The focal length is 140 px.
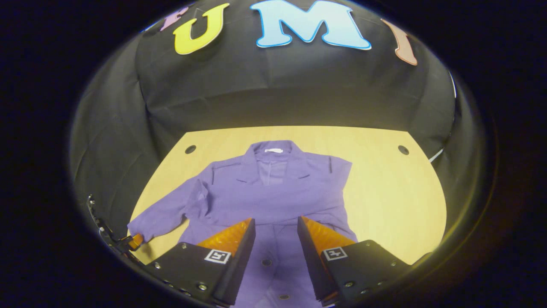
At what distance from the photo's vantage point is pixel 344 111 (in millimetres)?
447

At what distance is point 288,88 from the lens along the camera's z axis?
41.5 centimetres

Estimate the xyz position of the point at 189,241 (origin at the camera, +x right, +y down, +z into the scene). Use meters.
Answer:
(-0.201, 0.223, 0.219)

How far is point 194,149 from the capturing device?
0.51m

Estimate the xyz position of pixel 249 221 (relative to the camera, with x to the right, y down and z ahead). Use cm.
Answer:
(-2.7, 7.9, 13.3)

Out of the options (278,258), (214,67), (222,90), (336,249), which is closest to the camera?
(336,249)

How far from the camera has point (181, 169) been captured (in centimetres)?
42.8

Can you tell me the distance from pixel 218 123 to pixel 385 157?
701mm

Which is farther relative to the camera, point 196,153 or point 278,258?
point 196,153

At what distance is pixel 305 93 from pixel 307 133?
16.7 centimetres

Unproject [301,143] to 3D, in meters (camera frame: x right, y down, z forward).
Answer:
(0.093, -0.055, 0.453)

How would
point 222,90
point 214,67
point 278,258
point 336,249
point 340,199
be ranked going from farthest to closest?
1. point 222,90
2. point 214,67
3. point 340,199
4. point 278,258
5. point 336,249

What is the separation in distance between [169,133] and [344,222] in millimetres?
995

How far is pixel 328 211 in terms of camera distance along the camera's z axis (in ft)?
0.78

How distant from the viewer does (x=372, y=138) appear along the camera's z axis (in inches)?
16.73

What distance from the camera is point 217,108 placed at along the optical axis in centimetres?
51.7

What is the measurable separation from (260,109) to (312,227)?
495 mm

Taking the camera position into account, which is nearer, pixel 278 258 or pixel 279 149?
pixel 278 258

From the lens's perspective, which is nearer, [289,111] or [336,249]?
[336,249]

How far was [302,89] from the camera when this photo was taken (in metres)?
0.41

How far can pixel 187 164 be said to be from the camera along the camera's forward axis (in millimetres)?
445

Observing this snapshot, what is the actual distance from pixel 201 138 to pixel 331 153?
550 millimetres

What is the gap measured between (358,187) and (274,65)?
475 mm
